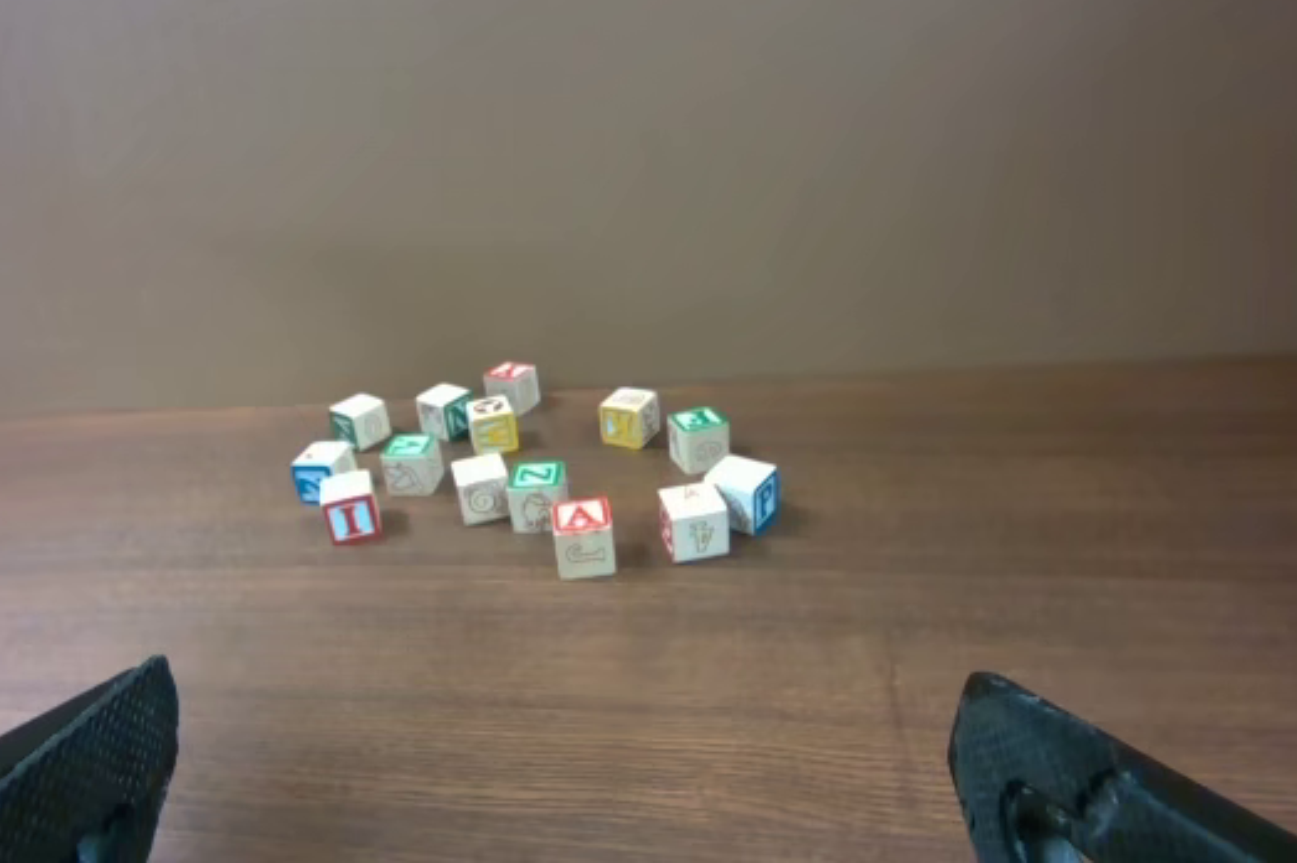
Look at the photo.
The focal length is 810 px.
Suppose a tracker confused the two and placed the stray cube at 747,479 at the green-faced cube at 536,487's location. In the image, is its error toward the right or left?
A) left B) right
A
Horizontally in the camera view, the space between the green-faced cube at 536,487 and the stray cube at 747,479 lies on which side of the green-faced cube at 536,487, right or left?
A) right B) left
A
